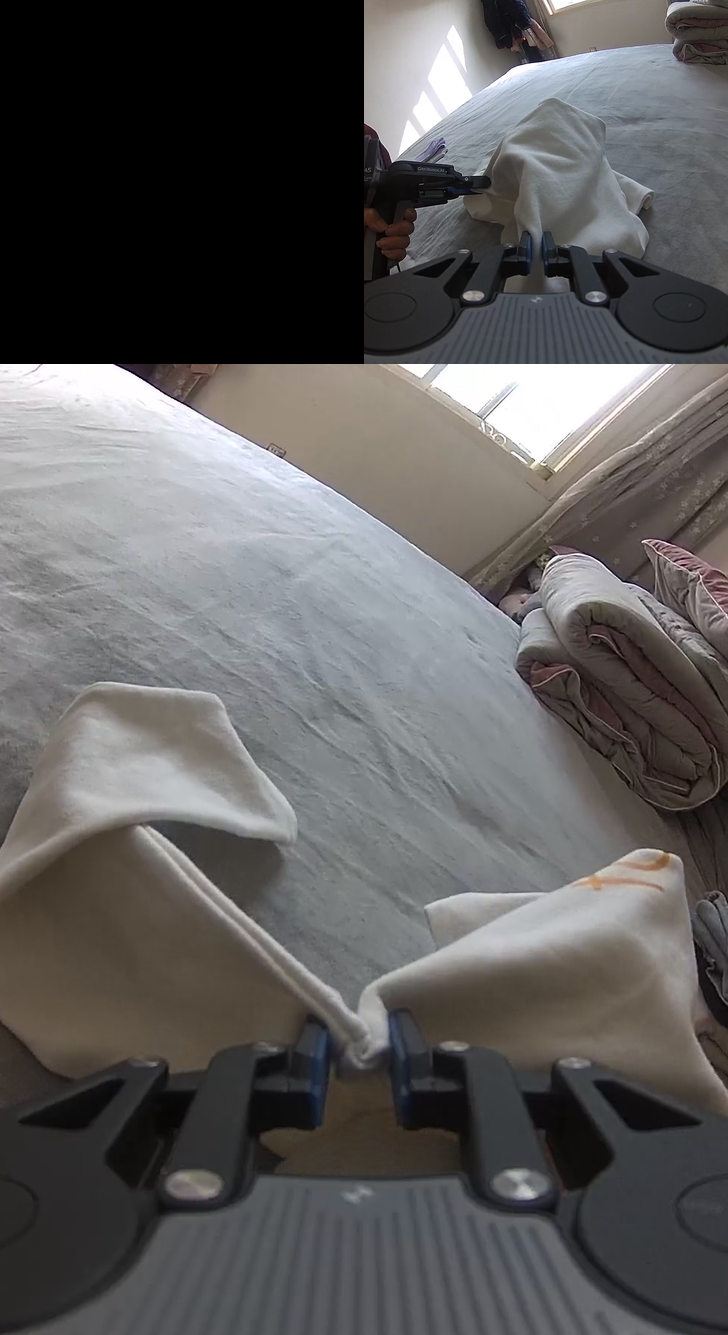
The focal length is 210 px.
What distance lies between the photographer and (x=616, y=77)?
725 mm

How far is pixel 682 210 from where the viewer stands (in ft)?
0.804

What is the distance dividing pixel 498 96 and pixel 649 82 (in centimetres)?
89.4

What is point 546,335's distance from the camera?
41 millimetres

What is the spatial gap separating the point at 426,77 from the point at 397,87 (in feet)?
1.128

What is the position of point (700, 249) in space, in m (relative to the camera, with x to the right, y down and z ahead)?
(0.193, 0.081, 0.195)

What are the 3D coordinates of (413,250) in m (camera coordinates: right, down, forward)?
(-0.300, 0.157, 0.385)

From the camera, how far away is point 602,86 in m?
0.693

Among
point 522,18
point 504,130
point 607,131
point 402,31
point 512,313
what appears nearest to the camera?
point 512,313

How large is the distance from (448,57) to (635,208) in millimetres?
2406

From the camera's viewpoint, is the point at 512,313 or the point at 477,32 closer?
the point at 512,313

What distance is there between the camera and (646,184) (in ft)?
1.004

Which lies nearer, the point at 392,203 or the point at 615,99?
the point at 392,203

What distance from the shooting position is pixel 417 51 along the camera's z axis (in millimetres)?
1499

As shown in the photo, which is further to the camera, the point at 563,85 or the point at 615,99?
the point at 563,85

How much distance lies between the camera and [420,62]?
61.66 inches

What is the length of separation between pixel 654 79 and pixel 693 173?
1.621 ft

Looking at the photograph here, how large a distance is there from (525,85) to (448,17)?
176.6cm

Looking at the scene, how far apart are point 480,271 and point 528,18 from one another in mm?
2697

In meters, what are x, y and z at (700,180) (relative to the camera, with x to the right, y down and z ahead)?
(0.247, -0.003, 0.265)

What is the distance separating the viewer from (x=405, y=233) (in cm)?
21.4

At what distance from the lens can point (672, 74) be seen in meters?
0.590

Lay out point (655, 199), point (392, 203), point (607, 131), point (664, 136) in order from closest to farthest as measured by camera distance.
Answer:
point (392, 203) < point (655, 199) < point (664, 136) < point (607, 131)
